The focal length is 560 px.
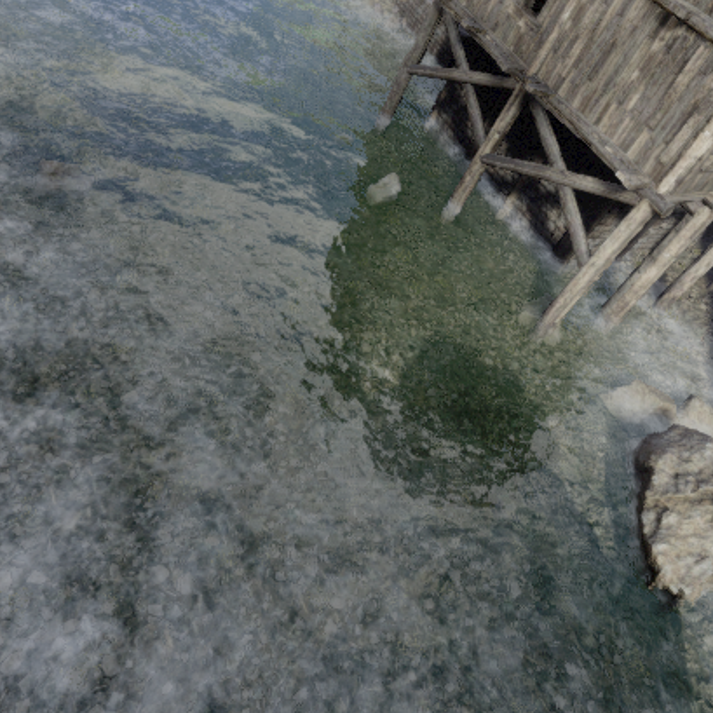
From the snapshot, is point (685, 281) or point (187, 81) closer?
point (685, 281)

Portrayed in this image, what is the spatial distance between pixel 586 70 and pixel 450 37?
5.27m

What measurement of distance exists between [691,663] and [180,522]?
8.88 m

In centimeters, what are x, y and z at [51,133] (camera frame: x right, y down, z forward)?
(-741, -546, 1327)

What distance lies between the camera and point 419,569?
9558mm

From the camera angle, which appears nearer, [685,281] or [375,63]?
[685,281]

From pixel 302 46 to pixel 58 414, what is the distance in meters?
18.1

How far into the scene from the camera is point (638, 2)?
10740mm

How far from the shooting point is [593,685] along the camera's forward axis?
9255mm

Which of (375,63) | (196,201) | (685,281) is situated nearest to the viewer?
(196,201)

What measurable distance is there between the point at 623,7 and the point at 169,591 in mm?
13716

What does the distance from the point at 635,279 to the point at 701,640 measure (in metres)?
7.96

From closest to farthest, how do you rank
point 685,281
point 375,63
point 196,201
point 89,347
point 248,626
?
1. point 248,626
2. point 89,347
3. point 196,201
4. point 685,281
5. point 375,63

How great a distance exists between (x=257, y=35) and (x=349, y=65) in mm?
3722

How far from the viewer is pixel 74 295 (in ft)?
34.6

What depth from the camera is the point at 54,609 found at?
7.47 meters

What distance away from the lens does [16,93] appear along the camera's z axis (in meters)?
13.7

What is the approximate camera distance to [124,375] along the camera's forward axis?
9916 millimetres

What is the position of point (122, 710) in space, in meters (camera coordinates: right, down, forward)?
(-2.76, 4.15, 7.15)

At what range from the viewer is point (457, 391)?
12266 millimetres

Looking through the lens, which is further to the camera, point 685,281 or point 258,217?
point 685,281

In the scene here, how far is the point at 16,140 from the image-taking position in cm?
1261

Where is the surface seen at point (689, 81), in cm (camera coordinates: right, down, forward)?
(649, -537, 1022)
